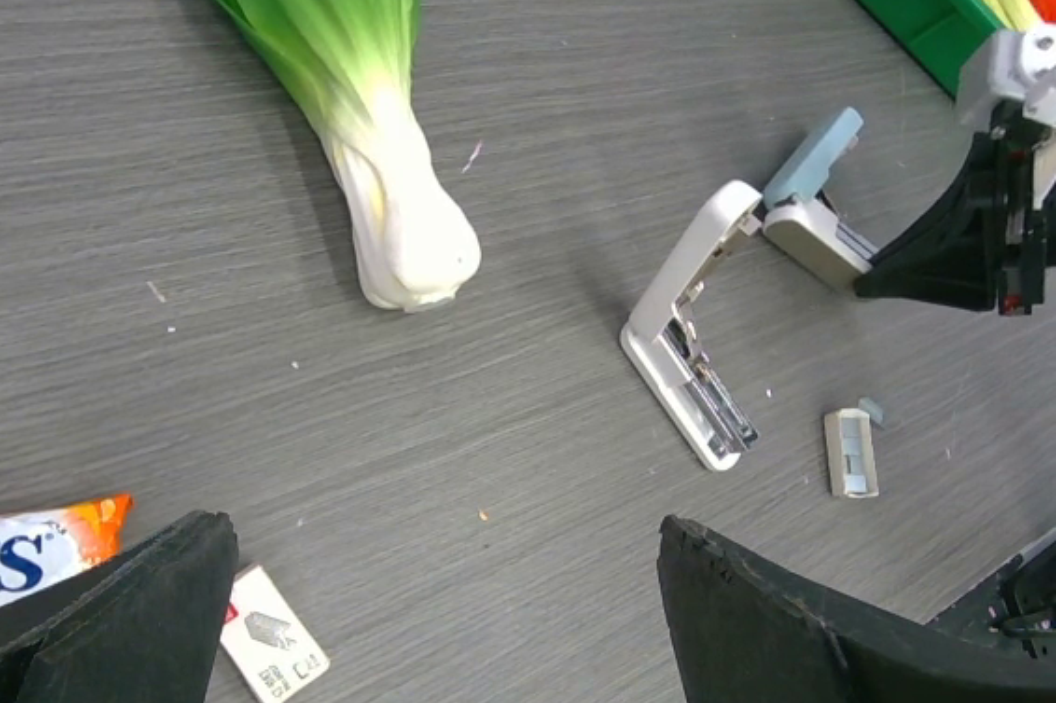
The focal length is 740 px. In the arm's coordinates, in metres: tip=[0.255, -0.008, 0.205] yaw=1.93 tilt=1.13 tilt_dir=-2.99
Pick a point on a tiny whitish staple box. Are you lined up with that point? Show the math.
Tiny whitish staple box: at (265, 642)
Where the gripper would land, going straight down: (271, 569)
Error right in the picture ≈ -0.004 m
Error up in the picture ≈ -0.031 m
Picture right, in the arm's axes = (cos(yaw), sin(yaw)) = (cos(1.93), sin(1.93)) = (-0.352, 0.936)
Picture up, in the arm's axes = (-sin(yaw), cos(yaw)) = (-0.936, -0.352)
Move = error right × picture right + error up × picture up = -0.004 × (-0.352, 0.936) + (-0.031) × (-0.936, -0.352) = (0.030, 0.007) m
Goal = tip + move = (0.255, -0.008) + (0.030, 0.007) = (0.285, -0.001) m
Distance to move = √(0.030² + 0.007²) = 0.031 m
Lined up (within 0.02 m)? 0.031 ≥ 0.02, so no
